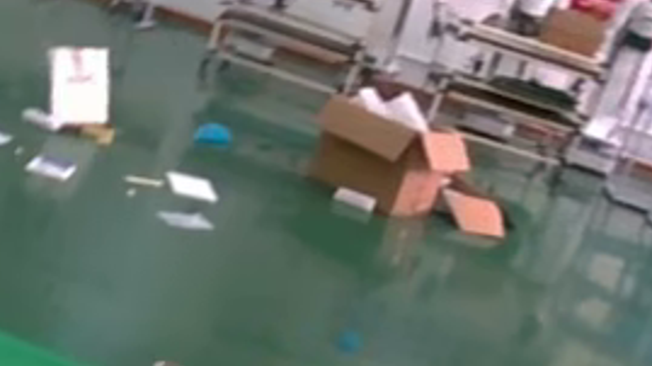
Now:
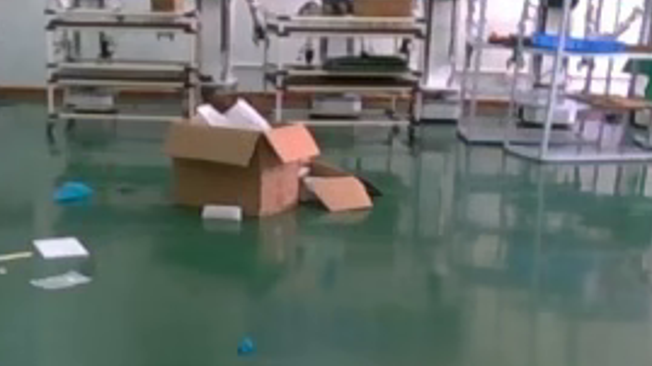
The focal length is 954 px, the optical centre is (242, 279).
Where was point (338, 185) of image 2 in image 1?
[474, 206]
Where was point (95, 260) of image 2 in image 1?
[218, 208]
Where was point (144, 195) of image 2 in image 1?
[276, 156]
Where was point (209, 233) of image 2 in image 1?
[335, 216]
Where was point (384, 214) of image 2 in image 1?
[507, 246]
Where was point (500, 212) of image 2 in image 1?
[619, 278]
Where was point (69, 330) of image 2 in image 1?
[177, 271]
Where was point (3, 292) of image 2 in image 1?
[124, 213]
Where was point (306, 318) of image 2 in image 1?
[409, 330]
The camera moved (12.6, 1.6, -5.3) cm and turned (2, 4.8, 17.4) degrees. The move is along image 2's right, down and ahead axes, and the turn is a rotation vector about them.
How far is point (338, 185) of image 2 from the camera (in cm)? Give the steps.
In image 1: (474, 206)
Lens distortion: small
With the camera's turn undone = (474, 206) rotated by (-2, -4.8, -17.4) degrees = (365, 187)
Shift in x = 365 − 338 = 27 px
Pixels from centre = 365 − 242 = 123 px
Depth = (focal length × move right − pixels from centre × move ahead) ÷ shift = (954 × 12.6 − 123 × (-5.3)) ÷ 27 = (12020.4 − (-651.9)) ÷ 27 = 12672.3 ÷ 27 = 469.3 cm
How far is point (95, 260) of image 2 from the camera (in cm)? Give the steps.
In image 1: (218, 208)
Lens distortion: small
With the camera's turn undone = (218, 208) rotated by (-2, -4.8, -17.4) degrees = (124, 263)
Shift in x = 124 − 95 = 29 px
Pixels from centre = 124 − 242 = -118 px
Depth = (focal length × move right − pixels from centre × move ahead) ÷ shift = (954 × 12.6 − (-118) × (-5.3)) ÷ 29 = (12020.4 − 625.4) ÷ 29 = 11395 ÷ 29 = 392.9 cm
